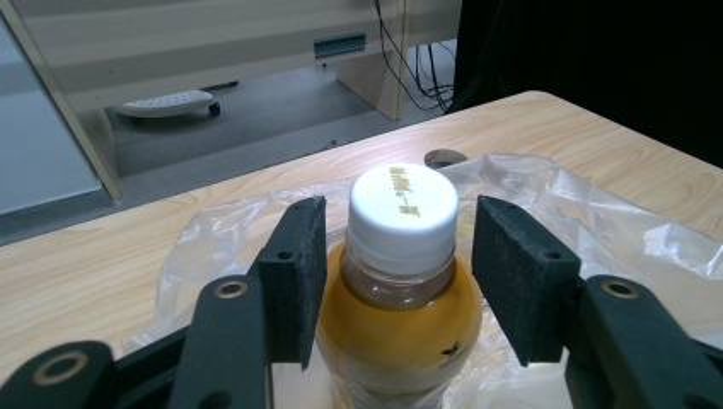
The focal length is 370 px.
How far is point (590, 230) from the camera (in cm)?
24.2
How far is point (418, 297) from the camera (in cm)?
9.3
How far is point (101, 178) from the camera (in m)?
1.23
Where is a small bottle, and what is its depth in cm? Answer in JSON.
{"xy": [399, 314], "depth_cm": 10.4}
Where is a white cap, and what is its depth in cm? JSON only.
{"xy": [403, 200], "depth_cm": 9.7}
